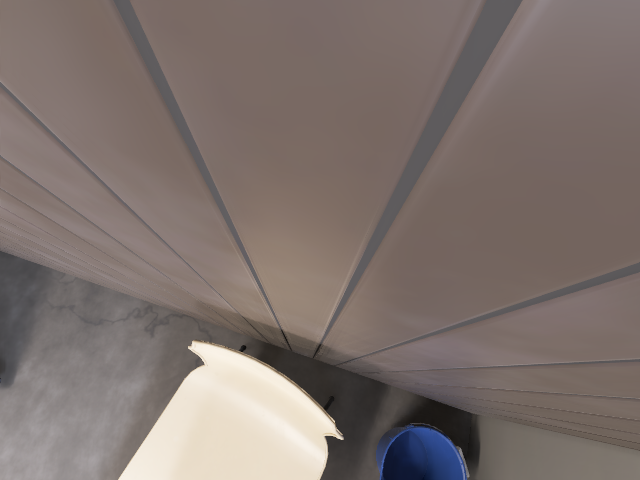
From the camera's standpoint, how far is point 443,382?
2.254ft

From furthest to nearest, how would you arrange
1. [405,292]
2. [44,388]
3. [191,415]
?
[44,388] → [191,415] → [405,292]

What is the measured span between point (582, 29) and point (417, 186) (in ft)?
0.219

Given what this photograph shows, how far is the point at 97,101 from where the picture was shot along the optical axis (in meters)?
0.142

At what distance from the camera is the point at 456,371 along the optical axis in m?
0.502

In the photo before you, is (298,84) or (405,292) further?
(405,292)

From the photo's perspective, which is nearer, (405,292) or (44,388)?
(405,292)

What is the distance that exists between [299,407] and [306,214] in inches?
32.88

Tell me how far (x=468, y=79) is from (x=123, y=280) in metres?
1.006

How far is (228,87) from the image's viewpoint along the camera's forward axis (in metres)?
0.110

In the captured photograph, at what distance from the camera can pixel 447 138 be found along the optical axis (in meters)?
0.101

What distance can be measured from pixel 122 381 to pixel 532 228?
1.634m

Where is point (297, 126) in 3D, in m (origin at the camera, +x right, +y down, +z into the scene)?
(-0.008, -0.040, 0.117)

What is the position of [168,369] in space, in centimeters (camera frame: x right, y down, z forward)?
(-63.9, 54.6, 138.2)

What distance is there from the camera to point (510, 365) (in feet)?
1.152

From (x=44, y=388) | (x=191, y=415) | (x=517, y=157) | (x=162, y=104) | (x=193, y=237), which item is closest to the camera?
(x=517, y=157)

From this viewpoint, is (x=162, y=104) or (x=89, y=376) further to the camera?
(x=89, y=376)

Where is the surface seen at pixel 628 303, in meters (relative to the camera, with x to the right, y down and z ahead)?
(0.146, 0.030, 0.156)

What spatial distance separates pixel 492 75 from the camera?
0.259 feet

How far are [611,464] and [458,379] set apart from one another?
513 millimetres

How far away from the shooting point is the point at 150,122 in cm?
14.4

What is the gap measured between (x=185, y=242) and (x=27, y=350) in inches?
63.41

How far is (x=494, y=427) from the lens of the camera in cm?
119.3
